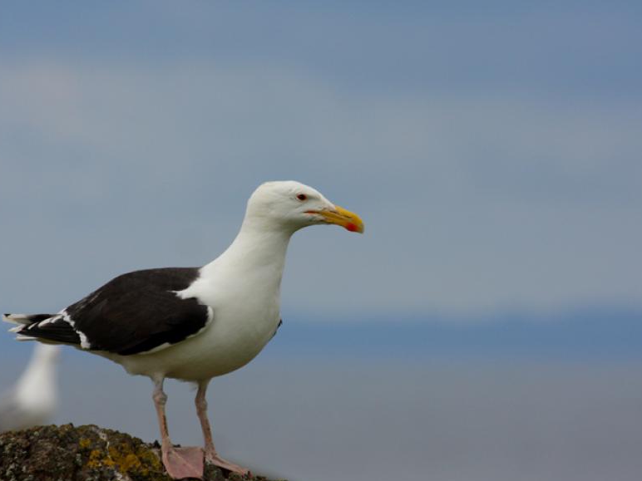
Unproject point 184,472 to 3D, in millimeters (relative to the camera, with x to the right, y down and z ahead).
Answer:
(-1173, 1991, 10312)

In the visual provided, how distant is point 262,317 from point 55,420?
73.1 ft

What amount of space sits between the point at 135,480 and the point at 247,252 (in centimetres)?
224

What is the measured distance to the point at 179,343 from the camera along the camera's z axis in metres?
10.6

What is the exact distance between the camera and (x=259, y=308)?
10769mm

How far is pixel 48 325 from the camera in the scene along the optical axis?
1151 cm

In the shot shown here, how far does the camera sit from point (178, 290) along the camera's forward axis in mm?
10875

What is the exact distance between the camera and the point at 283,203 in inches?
429

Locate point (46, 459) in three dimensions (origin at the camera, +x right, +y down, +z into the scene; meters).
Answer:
(-2.29, 1.83, 9.98)

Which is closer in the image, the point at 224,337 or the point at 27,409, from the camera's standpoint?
the point at 224,337

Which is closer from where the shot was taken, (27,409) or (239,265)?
(239,265)

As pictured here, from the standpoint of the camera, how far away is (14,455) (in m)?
10.0

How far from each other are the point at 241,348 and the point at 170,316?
2.29ft

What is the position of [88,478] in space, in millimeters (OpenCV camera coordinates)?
(-1926, 1978, 9940)

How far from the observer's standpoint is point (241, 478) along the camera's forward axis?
425 inches

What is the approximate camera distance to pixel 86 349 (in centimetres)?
1101

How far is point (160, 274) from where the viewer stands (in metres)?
11.2

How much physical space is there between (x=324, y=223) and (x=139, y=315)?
73.5 inches

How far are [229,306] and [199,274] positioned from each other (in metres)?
0.61

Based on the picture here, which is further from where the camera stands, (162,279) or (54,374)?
(54,374)

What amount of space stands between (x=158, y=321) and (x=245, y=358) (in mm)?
868
